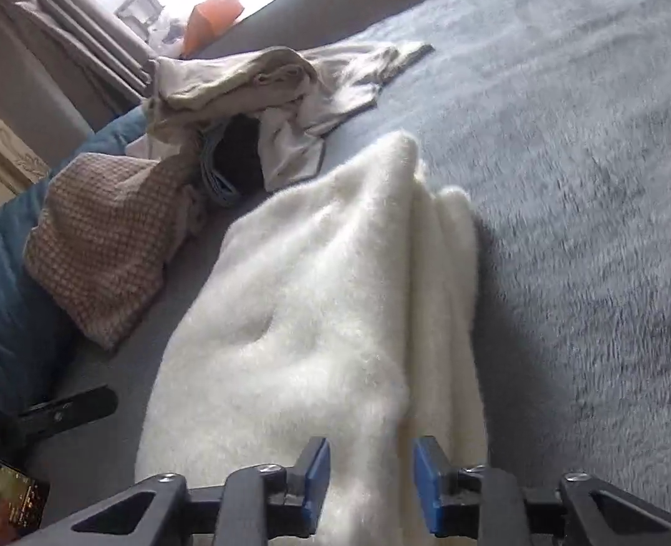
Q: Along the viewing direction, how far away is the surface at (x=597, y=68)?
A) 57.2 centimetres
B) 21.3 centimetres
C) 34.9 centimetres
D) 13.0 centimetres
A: C) 34.9 centimetres
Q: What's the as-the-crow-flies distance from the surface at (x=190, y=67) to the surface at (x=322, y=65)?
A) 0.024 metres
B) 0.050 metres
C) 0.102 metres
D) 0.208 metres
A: D) 0.208 metres
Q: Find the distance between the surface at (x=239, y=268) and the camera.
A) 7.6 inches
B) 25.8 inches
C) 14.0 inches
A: C) 14.0 inches
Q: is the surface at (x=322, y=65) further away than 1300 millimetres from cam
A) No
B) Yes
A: A) No
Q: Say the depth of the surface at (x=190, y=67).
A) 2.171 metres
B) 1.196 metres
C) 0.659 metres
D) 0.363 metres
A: C) 0.659 metres
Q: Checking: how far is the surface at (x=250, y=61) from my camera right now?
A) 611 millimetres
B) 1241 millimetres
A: A) 611 millimetres
